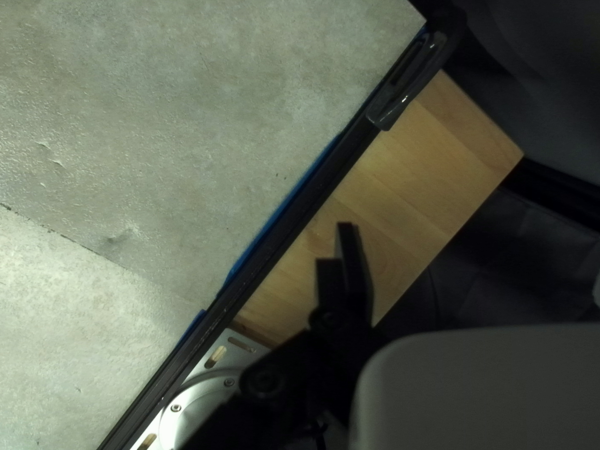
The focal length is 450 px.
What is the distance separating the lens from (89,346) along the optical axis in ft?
1.285

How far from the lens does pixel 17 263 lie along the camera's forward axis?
1.155 feet

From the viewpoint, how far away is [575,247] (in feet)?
4.283

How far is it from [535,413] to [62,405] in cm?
44.7

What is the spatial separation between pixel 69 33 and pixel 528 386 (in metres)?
0.339

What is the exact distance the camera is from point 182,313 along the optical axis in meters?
0.398

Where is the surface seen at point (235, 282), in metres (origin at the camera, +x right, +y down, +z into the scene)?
(-0.055, 0.050, 0.381)

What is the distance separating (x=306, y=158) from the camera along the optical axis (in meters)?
0.367

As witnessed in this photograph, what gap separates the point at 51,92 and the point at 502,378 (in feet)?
1.112

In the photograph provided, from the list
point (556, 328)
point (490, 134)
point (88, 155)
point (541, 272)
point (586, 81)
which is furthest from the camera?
point (541, 272)

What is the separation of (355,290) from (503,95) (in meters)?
0.309

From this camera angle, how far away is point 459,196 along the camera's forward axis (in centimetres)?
41.3

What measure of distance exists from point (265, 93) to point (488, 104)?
19.0 cm

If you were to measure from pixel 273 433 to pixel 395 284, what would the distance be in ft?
1.166

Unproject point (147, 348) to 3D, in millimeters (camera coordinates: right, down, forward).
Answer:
(-139, 113, 404)

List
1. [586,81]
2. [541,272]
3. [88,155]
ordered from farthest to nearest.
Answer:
1. [541,272]
2. [88,155]
3. [586,81]

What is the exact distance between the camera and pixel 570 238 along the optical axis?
4.235ft

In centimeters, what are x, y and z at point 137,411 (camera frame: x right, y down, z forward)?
(-15.1, 17.4, 41.2)

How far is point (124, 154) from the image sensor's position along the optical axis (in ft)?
1.109

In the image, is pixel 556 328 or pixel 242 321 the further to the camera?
pixel 242 321

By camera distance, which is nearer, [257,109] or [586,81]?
[586,81]

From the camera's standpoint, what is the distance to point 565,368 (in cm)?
7.3

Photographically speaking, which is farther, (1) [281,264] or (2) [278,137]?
(1) [281,264]
